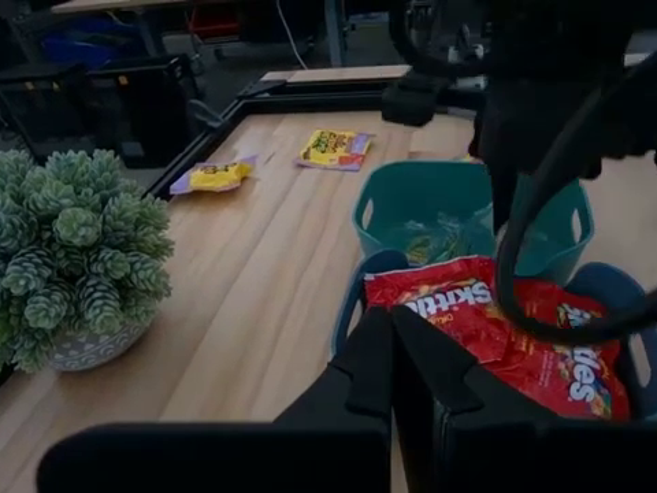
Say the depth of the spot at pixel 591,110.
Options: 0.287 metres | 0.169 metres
0.169 metres

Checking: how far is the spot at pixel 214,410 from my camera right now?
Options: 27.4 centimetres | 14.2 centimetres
27.4 centimetres

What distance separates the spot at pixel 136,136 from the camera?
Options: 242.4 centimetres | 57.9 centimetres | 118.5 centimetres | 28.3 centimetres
242.4 centimetres

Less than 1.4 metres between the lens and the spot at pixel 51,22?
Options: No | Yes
No

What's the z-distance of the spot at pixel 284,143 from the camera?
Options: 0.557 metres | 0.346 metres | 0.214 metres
0.557 metres

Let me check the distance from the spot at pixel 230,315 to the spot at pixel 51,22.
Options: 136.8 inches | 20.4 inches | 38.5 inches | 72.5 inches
136.8 inches

